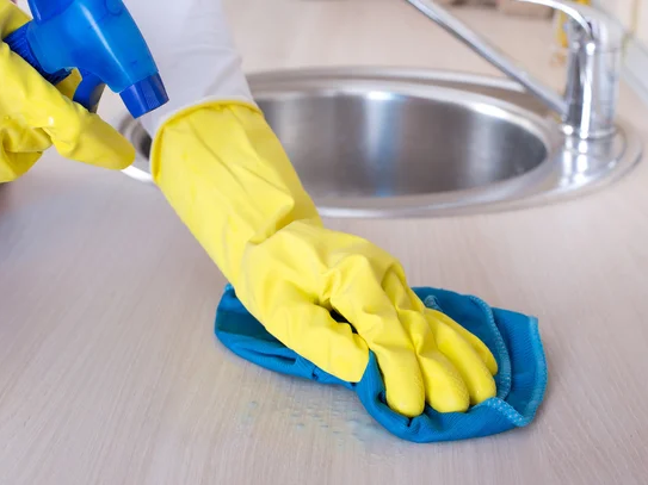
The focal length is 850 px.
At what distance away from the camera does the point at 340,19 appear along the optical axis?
1.58 meters

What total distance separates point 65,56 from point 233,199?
17 cm

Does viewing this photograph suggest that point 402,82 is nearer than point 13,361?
No

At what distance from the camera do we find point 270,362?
1.96 ft

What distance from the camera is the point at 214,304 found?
69 cm

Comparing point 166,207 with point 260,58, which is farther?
point 260,58

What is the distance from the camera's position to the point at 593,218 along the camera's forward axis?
0.82m

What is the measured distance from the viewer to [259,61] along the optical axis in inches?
53.1

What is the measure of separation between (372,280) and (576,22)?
1.83ft

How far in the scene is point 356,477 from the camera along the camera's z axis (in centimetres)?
50

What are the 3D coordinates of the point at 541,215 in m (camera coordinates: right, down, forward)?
(0.21, -0.03, 0.83)

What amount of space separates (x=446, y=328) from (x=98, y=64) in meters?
0.28

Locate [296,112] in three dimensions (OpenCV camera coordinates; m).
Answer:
(-0.04, -0.20, 1.30)

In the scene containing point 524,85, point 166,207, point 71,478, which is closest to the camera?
point 71,478

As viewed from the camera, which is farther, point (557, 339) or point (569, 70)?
point (569, 70)

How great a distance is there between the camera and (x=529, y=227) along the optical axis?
809 mm

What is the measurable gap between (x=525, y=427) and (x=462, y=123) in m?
0.76

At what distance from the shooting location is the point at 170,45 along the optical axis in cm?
74

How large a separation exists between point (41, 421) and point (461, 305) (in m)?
0.31

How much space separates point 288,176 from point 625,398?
305 millimetres

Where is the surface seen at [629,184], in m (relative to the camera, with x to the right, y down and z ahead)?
(0.32, -0.06, 0.90)

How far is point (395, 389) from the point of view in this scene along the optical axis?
537 millimetres

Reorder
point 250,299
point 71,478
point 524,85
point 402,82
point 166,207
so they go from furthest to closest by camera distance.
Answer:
1. point 402,82
2. point 524,85
3. point 166,207
4. point 250,299
5. point 71,478
